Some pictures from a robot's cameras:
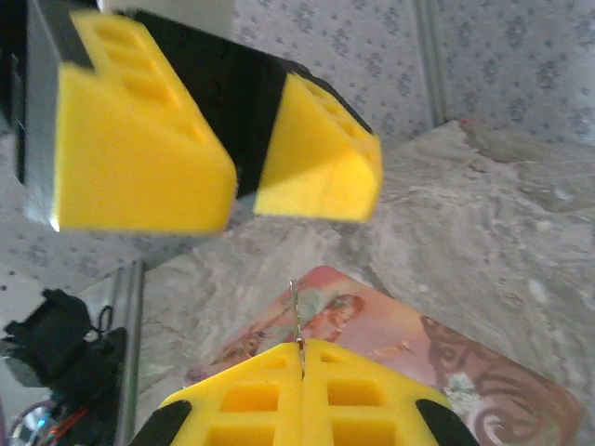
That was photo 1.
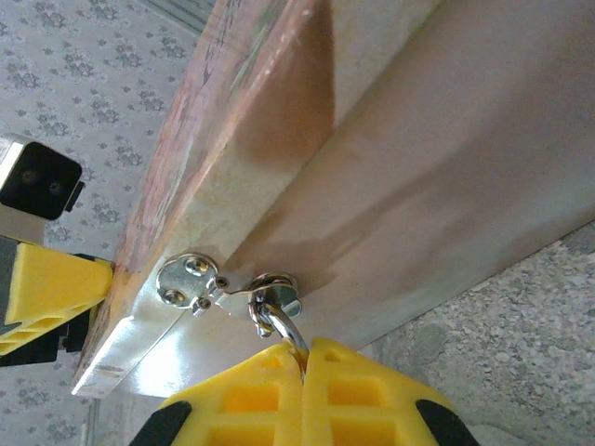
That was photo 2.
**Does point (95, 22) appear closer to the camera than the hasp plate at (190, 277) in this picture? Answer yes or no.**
no

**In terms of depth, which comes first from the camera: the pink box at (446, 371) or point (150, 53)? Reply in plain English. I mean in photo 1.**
That would be point (150, 53).

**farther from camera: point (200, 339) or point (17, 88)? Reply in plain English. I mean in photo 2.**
Point (17, 88) is deeper.

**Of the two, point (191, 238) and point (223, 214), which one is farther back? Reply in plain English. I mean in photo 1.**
Point (191, 238) sits farther back.

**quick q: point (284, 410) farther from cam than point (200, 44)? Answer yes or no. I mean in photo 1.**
no

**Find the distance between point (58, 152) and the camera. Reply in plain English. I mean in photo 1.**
It's about 6.9 centimetres away.

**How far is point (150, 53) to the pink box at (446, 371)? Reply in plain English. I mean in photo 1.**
Around 25.5 centimetres, point to point.

